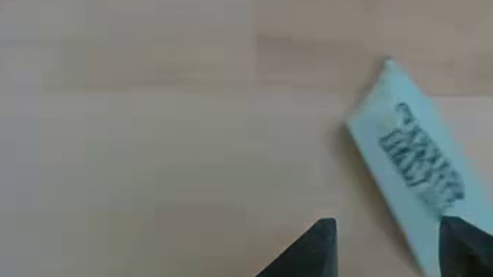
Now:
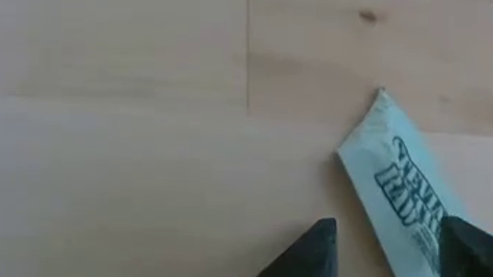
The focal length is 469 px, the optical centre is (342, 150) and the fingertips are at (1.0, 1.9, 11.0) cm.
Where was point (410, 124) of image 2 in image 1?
[416, 90]
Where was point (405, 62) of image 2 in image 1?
[410, 31]
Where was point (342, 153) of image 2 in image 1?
[350, 123]
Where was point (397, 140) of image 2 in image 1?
[402, 106]
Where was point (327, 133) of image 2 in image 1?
[336, 103]
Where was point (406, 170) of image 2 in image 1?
[412, 134]
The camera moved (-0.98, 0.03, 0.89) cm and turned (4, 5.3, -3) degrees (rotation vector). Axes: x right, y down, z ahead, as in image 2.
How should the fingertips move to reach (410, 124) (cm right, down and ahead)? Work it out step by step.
Same point in image 1: (416, 90)
Lens distortion: small
Corrected for the turn = (416, 90) rotated by (-4, -5.3, 3) degrees = (374, 126)
Parallax in x = 374 - 410 = -36 px
Pixels from centre = 374 - 342 = 32 px
Depth = (focal length · move right - pixels from centre · move ahead) / parallax = (469 · (-0.98) - 32 · 0.89) / (-36) = (-459.62 - 28.48) / (-36) = -488.1 / (-36) = 13.6 cm
Right of the camera = (x - centre x) · depth / focal length = (410 - 342) · 13.6 / 469 = 2.0 cm
Down from the camera = (y - centre y) · depth / focal length = (124 - 150) · 13.6 / 469 = -0.8 cm
From the fingertips = (right, down, depth) - fingertips = (2.0, -0.8, 13.6) - (1.0, 1.9, 11.0) = (1.0, -2.7, 2.6) cm
Would closing now pinch that exact spot? no
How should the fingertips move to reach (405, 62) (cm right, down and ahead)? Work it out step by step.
Same point in image 1: (410, 31)
Lens distortion: small
Corrected for the turn = (410, 31) rotated by (-4, -5.3, 3) degrees = (371, 69)
Parallax in x = 371 - 405 = -34 px
Pixels from centre = 371 - 342 = 29 px
Depth = (focal length · move right - pixels from centre · move ahead) / parallax = (469 · (-0.98) - 29 · 0.89) / (-34) = (-459.62 - 25.81) / (-34) = -485.43 / (-34) = 14.3 cm
Right of the camera = (x - centre x) · depth / focal length = (405 - 342) · 14.3 / 469 = 1.9 cm
Down from the camera = (y - centre y) · depth / focal length = (62 - 150) · 14.3 / 469 = -2.7 cm
From the fingertips = (right, down, depth) - fingertips = (1.9, -2.7, 14.3) - (1.0, 1.9, 11.0) = (0.9, -4.6, 3.3) cm
Would closing now pinch that exact spot? no
